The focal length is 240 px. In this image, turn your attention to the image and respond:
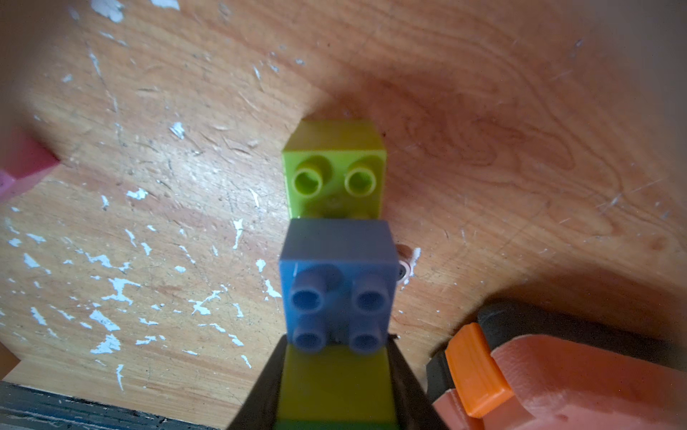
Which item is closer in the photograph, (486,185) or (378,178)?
(378,178)

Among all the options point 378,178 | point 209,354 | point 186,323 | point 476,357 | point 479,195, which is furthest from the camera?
point 209,354

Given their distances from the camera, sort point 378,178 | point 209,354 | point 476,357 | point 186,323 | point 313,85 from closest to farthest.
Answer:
point 378,178 < point 313,85 < point 476,357 < point 186,323 < point 209,354

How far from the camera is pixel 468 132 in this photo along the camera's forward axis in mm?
106

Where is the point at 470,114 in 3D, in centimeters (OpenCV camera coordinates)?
(5.6, -3.8, 10.2)

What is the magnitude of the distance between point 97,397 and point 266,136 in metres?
0.322

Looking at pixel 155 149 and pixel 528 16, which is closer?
pixel 528 16

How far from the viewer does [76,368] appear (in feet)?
0.705

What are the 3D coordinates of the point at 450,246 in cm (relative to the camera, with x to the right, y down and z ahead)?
(6.4, 1.9, 13.6)

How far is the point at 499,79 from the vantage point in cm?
9.5

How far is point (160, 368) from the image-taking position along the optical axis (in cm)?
21.1

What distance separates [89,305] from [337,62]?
225 mm

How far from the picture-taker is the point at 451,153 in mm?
110

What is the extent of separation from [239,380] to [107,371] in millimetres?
118

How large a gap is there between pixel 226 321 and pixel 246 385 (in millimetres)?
87

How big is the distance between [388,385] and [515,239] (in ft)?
0.360

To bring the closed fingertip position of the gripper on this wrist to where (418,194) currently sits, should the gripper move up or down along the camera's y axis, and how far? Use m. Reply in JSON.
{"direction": "up", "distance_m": 0.058}

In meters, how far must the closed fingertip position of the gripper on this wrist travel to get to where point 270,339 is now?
0.112

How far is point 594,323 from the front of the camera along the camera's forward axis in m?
0.157

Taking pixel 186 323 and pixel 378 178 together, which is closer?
pixel 378 178

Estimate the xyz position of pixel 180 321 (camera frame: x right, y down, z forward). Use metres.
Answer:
(-0.115, 0.076, 0.177)

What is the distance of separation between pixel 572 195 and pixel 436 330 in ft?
0.370

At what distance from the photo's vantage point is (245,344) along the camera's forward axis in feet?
0.622

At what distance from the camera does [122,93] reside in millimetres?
102

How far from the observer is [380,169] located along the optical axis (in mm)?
73

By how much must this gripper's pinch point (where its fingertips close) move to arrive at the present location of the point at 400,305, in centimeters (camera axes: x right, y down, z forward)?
(4.2, 0.9, 6.7)

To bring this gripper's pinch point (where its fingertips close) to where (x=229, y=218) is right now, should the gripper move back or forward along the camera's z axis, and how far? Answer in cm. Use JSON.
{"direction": "forward", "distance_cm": 3.6}
